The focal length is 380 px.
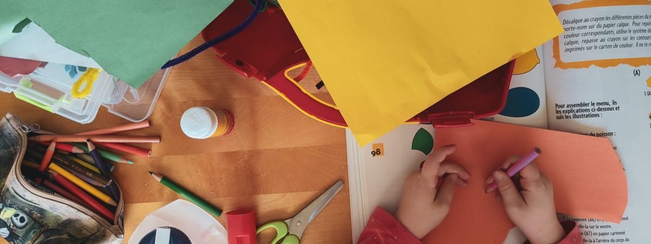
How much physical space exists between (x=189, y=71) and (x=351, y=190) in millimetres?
240

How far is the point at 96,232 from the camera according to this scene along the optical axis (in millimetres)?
432

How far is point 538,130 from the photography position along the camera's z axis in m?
0.43

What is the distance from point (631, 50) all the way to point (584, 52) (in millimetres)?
52

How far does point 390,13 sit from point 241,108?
230mm

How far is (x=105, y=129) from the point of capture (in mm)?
449

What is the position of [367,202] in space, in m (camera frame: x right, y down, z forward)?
(0.05, 0.10, 0.44)

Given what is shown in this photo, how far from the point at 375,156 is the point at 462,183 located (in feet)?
0.34

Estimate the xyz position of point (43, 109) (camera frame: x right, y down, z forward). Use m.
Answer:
(-0.34, -0.02, 0.46)

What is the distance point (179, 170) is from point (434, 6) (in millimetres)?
340

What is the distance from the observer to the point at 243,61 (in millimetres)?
392

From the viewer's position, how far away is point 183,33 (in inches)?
10.8

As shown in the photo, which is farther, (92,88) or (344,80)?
(92,88)

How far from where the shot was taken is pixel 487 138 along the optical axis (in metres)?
0.44

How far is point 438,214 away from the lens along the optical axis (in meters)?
0.43

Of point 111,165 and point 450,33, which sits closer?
point 450,33

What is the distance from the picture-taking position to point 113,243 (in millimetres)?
437

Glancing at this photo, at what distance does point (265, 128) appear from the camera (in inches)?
17.6

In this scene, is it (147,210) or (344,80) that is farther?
(147,210)

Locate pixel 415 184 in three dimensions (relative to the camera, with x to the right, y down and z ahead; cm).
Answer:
(10, 7, 43)

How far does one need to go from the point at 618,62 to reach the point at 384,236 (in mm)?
331
